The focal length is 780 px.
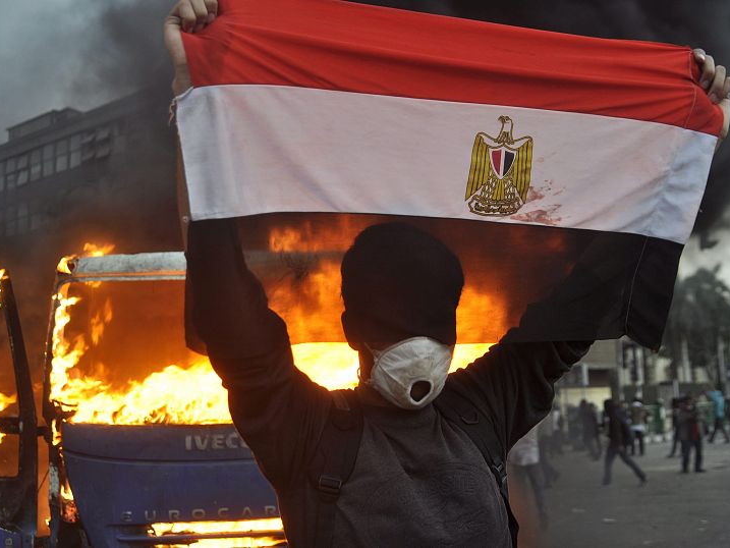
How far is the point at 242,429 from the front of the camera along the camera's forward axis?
61.5 inches

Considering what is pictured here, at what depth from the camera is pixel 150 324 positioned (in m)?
4.91

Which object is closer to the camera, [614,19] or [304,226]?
[304,226]

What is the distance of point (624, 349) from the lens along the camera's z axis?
3542 centimetres

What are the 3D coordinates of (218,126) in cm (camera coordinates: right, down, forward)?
(-32, -33, 174)

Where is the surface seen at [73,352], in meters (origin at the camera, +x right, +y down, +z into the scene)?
(-1.77, 0.48, 4.81)

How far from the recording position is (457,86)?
1998 millimetres

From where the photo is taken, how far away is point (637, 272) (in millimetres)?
2118

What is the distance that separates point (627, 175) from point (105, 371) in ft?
12.0

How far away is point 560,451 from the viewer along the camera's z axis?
60.0 feet

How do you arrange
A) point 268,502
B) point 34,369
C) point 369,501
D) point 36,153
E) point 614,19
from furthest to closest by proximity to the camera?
point 36,153
point 34,369
point 614,19
point 268,502
point 369,501

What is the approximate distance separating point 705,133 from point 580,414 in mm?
17673

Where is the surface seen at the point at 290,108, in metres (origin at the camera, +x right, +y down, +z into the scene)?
(-0.17, -0.38, 1.83)

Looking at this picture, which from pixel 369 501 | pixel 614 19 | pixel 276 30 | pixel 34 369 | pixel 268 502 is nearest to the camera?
pixel 369 501

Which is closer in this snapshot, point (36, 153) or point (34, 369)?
point (34, 369)

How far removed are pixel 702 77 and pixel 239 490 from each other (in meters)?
3.24

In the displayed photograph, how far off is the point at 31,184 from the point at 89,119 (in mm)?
1621

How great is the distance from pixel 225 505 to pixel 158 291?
140cm

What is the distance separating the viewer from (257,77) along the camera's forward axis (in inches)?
71.3

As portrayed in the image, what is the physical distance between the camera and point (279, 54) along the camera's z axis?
1842 millimetres

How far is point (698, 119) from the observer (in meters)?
2.20

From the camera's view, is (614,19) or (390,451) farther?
(614,19)

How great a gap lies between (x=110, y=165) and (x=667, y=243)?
11.3m
